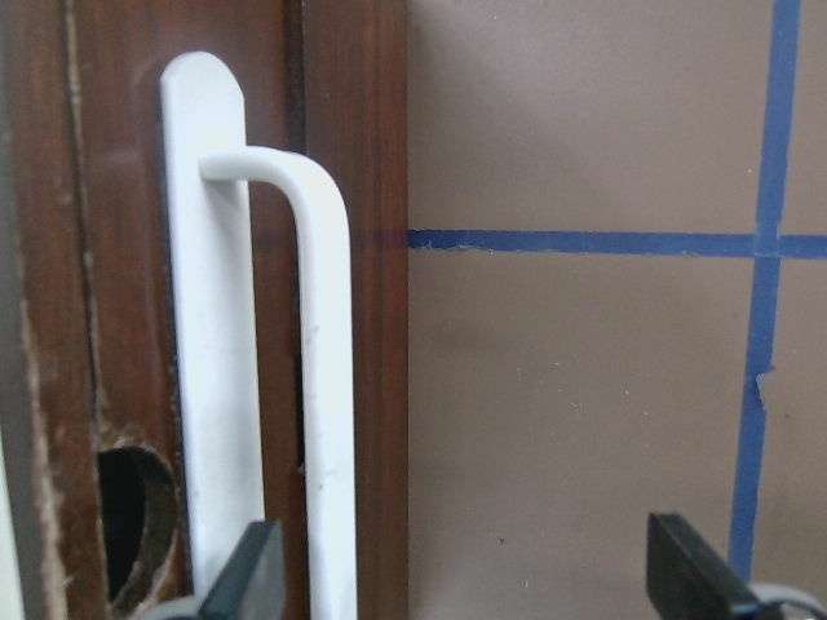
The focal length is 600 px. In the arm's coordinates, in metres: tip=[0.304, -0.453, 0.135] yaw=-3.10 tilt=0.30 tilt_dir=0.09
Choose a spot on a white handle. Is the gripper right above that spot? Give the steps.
White handle: pixel (202, 102)
Where the gripper would land: (526, 401)
Offset right in the picture ≈ -0.054 m
Offset up in the picture ≈ 0.109 m
Picture right, in the arm's axes = (cos(yaw), sin(yaw)) = (cos(-3.10), sin(-3.10)) = (-0.999, -0.042)
Picture up, in the arm's axes = (-sin(yaw), cos(yaw)) = (0.042, -0.999)
Move = offset right * picture right + offset up * picture up = -0.054 * (-0.999, -0.042) + 0.109 * (0.042, -0.999) = (0.059, -0.107) m
Target = tip + move = (0.304, -0.453) + (0.059, -0.107) = (0.363, -0.560) m
Distance to move = sqrt(0.059^2 + (-0.107)^2) = 0.122 m
Lined up (within 0.02 m)? 0.122 >= 0.02, so no
